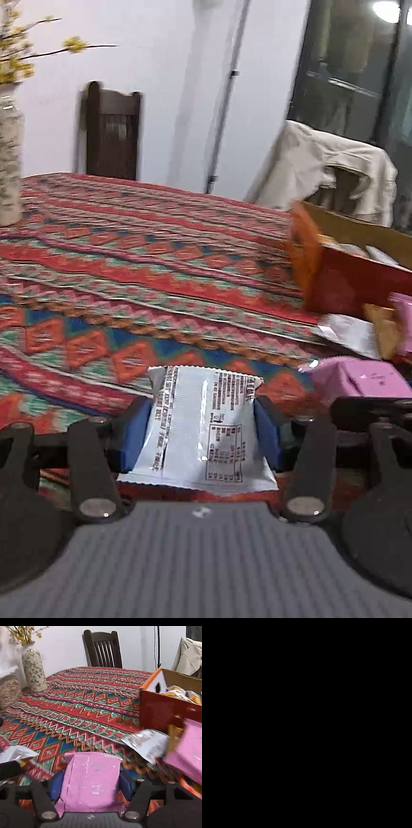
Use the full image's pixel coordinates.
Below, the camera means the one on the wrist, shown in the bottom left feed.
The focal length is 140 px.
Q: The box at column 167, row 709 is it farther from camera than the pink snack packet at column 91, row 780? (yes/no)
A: yes
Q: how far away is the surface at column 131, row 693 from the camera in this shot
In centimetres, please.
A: 38.0
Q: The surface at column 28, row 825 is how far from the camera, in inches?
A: 1.6
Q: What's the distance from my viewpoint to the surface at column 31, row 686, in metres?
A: 0.451
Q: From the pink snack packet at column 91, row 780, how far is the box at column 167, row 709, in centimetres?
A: 16.0
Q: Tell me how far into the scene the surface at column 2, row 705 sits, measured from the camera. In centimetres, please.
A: 38.1
